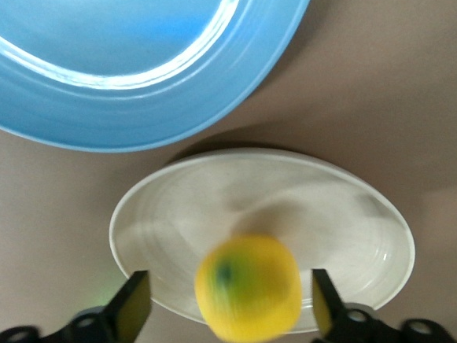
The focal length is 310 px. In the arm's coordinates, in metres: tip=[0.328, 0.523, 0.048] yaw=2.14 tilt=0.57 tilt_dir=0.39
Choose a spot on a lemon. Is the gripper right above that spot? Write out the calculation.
Lemon: at (248, 289)
Going straight down, the gripper lands at: (232, 272)
Offset right in the image ≈ 0.010 m
Offset up in the image ≈ -0.004 m
Image right, in the arm's axes = (cos(yaw), sin(yaw)) = (cos(2.14), sin(2.14)) = (-0.539, 0.842)
Image up, in the arm's axes = (-sin(yaw), cos(yaw)) = (-0.842, -0.539)
Move = offset right × image right + offset up × image up = 0.010 × (-0.539, 0.842) + (-0.004) × (-0.842, -0.539) = (-0.002, 0.011) m
Target = tip + move = (0.328, 0.523) + (-0.002, 0.011) = (0.326, 0.534) m
Distance to move = √((-0.002)² + 0.011²) = 0.011 m
Lined up (within 0.02 m)? 0.011 < 0.02, so yes
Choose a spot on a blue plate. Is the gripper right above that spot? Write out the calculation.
Blue plate: at (149, 54)
Going straight down, the gripper lands at: (232, 272)
Offset right in the image ≈ -0.036 m
Offset up in the image ≈ 0.106 m
Image right, in the arm's axes = (cos(yaw), sin(yaw)) = (cos(2.14), sin(2.14)) = (-0.539, 0.842)
Image up, in the arm's axes = (-sin(yaw), cos(yaw)) = (-0.842, -0.539)
Move = offset right × image right + offset up × image up = -0.036 × (-0.539, 0.842) + 0.106 × (-0.842, -0.539) = (-0.070, -0.087) m
Target = tip + move = (0.328, 0.523) + (-0.070, -0.087) = (0.258, 0.436) m
Distance to move = √((-0.070)² + (-0.087)²) = 0.112 m
Lined up (within 0.02 m)? 0.112 ≥ 0.02, so no
